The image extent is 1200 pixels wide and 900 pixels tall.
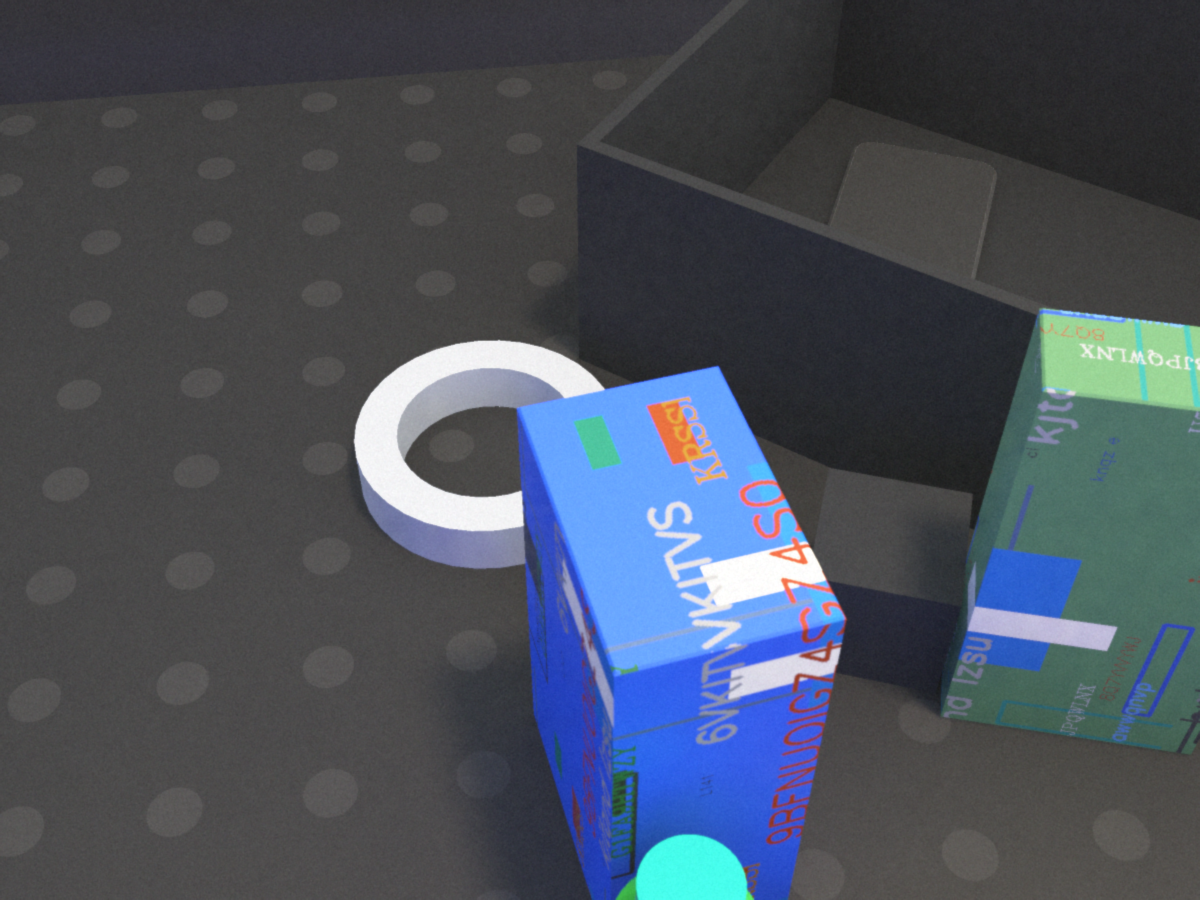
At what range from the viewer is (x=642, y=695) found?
376mm

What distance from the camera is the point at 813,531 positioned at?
2.008 feet

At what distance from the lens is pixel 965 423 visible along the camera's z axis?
57.7 cm

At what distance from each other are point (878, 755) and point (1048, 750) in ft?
0.21

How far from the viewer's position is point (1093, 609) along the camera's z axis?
489 mm

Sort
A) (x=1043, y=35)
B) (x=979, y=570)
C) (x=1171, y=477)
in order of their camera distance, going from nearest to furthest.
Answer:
(x=1171, y=477), (x=979, y=570), (x=1043, y=35)

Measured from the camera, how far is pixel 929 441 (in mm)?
594

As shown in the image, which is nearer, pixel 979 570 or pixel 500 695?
pixel 979 570

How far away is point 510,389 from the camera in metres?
0.65

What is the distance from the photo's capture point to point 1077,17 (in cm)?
71.7

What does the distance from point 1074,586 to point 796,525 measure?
0.14 meters

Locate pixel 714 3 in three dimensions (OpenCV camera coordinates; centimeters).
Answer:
(7.4, -28.8, 94.2)

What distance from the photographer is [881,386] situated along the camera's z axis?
1.933 ft

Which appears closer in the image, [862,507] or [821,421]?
[862,507]

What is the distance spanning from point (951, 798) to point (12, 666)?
358 millimetres

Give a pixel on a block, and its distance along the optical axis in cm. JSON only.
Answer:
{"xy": [894, 574], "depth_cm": 52.7}

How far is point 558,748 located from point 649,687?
0.14 m

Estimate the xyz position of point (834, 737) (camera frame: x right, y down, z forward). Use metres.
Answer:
(0.087, 0.107, 0.544)
